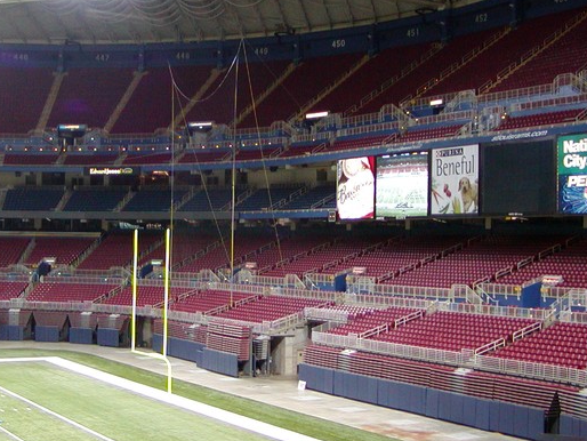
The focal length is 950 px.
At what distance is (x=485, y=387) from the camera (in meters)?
30.8

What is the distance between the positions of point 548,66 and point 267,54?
84.8 ft

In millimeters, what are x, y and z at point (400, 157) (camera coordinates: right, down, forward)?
(4762, -2832, 42747)

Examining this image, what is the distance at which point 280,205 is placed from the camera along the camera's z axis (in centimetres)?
5594

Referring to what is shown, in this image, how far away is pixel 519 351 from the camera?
32.1 m

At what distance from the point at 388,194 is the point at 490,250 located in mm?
5129

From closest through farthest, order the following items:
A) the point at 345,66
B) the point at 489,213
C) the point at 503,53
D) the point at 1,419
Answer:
the point at 1,419
the point at 489,213
the point at 503,53
the point at 345,66

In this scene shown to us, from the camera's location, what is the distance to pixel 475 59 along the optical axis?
5013 centimetres

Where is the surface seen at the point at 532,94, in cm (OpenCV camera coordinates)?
(1035, -547, 4162)

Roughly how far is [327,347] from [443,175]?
8.68 metres

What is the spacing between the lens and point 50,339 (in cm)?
5589

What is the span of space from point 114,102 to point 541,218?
3428 cm

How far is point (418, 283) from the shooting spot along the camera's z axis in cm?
4212

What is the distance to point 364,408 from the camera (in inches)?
1367

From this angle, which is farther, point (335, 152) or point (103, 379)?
point (335, 152)

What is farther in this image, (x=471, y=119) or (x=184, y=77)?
(x=184, y=77)

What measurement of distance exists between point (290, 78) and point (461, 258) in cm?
2359

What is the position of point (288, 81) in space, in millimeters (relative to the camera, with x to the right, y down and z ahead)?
(-338, -9054, 62170)

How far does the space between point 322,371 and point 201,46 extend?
1376 inches

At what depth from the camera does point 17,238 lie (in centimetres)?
6381

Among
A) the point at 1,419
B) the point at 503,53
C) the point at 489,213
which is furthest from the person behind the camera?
the point at 503,53

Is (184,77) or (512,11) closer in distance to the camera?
(512,11)

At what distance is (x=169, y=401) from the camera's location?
116 feet
